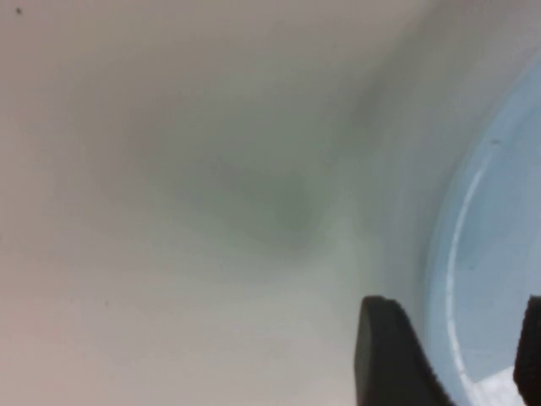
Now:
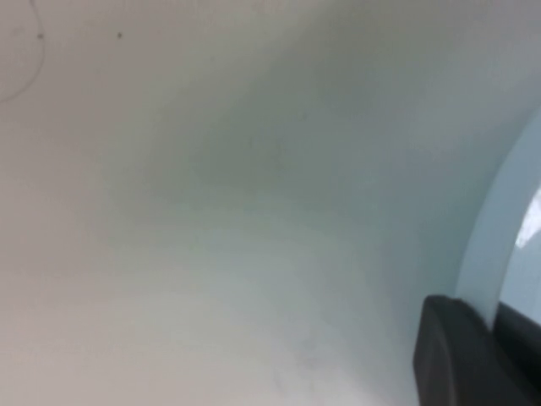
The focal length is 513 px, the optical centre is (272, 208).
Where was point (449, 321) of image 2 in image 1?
on the gripper
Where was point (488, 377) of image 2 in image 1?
on the gripper
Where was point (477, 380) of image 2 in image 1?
on the gripper
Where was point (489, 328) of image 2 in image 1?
on the gripper
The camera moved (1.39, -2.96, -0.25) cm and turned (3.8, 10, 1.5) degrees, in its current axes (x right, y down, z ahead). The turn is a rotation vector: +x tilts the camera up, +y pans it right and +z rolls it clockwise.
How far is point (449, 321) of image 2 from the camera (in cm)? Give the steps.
In image 1: it moves with the camera, so can't triangulate
Estimated depth ≈ 10.0 cm
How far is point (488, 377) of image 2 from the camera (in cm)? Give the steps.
In image 1: it moves with the camera, so can't triangulate
Estimated depth ≈ 8.2 cm
